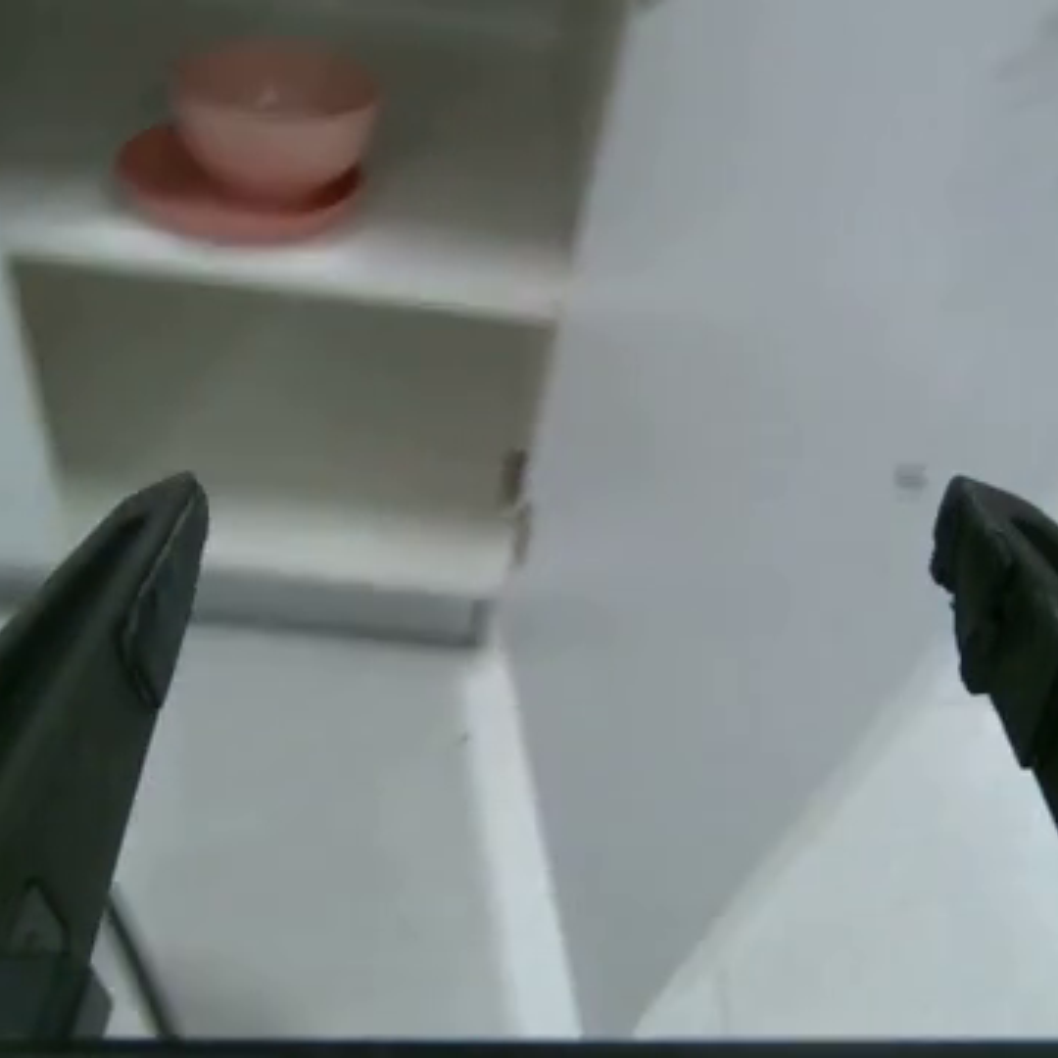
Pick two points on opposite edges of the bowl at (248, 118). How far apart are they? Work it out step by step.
Real span ≈ 12.2 cm
Endpoints: (173, 110), (369, 132)
Span in the image = √((369 − 173)² + (132 − 110)²) = 197 px
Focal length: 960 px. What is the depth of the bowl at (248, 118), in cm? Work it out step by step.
Depth = focal length × real span ÷ span in the image = 960 × 12.2 ÷ 197 = 59.5 cm
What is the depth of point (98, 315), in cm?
93.0
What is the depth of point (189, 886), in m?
0.718
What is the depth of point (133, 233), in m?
0.595
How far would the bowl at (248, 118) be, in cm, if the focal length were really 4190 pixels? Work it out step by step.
Depth = focal length × real span ÷ span in the image = 4190 × 12.2 ÷ 197 = 259.5 cm
